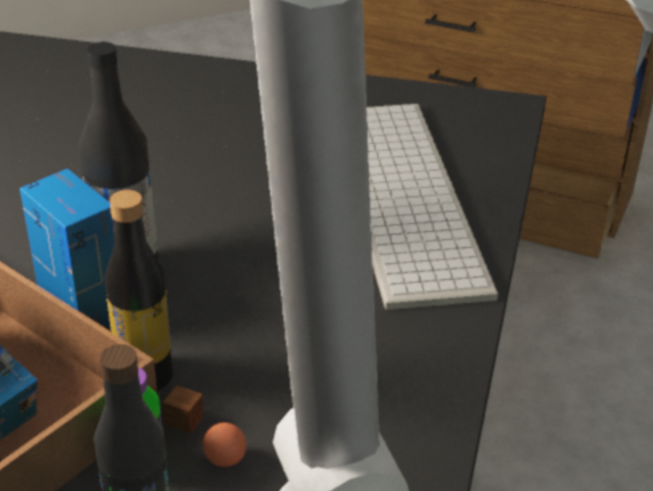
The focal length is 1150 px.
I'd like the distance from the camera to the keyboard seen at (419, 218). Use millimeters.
1444
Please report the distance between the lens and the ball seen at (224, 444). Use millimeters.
1104
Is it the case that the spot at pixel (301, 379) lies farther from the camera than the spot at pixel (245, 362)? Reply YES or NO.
NO
